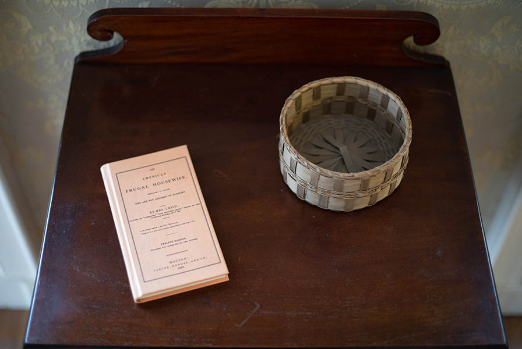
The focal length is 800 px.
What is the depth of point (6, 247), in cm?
132.1
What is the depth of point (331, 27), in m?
1.014
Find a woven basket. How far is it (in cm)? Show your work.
Location: (343, 142)
Edges: (299, 197), (387, 90)
Span in pixels = sqrt((387 - 299)^2 + (197 - 90)^2) = 139 px
Real span: about 17.0 cm
Depth = focal length * real span / span in pixels = 800 * 17.0 / 139 = 97.8 cm
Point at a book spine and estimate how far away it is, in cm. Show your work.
Location: (120, 231)
Edges: (103, 165), (136, 301)
Span in pixels = sqrt((136 - 103)^2 + (301 - 165)^2) = 140 px
Real span: about 16.1 cm
Depth = focal length * real span / span in pixels = 800 * 16.1 / 140 = 92.0 cm
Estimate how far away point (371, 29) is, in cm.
101.7
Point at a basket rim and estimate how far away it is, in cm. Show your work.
Location: (337, 174)
Edges: (280, 114), (411, 141)
Span in pixels = sqrt((411 - 280)^2 + (141 - 114)^2) = 134 px
Real span: about 15.1 cm
Depth = focal length * real span / span in pixels = 800 * 15.1 / 134 = 90.1 cm
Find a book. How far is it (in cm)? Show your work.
Location: (163, 224)
Edges: (141, 156), (184, 291)
Span in pixels = sqrt((184 - 141)^2 + (291 - 156)^2) = 142 px
Real span: about 16.4 cm
Depth = focal length * real span / span in pixels = 800 * 16.4 / 142 = 92.4 cm
